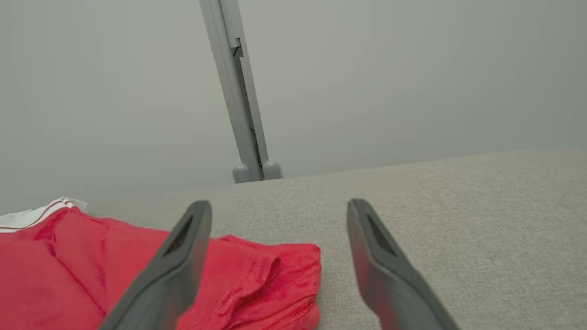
| depth offset the garment at pixel (41, 289) relative to the spot at (363, 224) | 133mm |
| the spot at (576, 44) camera depth | 639mm |
| the spot at (487, 174) distance to camera | 370mm |
| depth offset the spot at (381, 5) relative to the spot at (243, 218) | 277mm |
| the spot at (100, 215) camera range | 400mm |
| the spot at (324, 0) range from camera | 618mm |
| the spot at (487, 174) → the garment at pixel (41, 289) length | 426mm |
